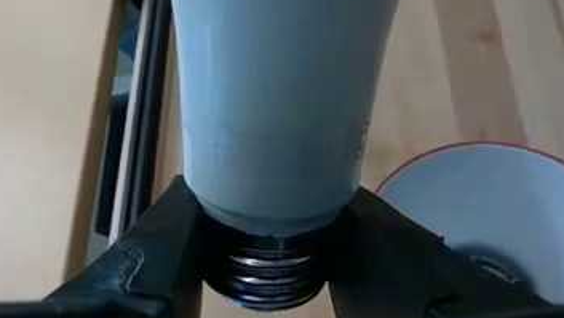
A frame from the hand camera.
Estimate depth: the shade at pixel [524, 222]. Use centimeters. Roughly 29.5 centimeters
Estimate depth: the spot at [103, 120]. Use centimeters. Roughly 55.3 centimeters
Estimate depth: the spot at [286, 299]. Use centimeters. Roughly 9.6 centimeters
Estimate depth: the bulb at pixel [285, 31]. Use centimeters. Roughly 7.1 centimeters
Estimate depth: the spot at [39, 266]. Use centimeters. Roughly 50.4 centimeters
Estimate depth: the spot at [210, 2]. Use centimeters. Roughly 7.2 centimeters
